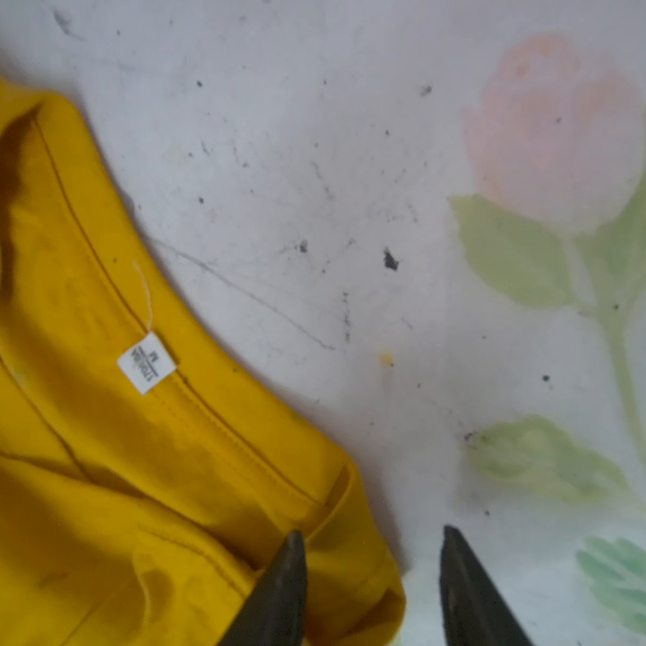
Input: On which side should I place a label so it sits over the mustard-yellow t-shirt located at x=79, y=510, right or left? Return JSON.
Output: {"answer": "left"}
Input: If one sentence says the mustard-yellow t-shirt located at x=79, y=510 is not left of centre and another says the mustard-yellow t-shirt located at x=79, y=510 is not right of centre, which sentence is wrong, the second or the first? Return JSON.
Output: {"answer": "the first"}
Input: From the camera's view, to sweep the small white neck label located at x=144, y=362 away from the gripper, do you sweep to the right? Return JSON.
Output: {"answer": "no"}
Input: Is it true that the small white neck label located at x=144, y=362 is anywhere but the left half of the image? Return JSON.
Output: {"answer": "no"}
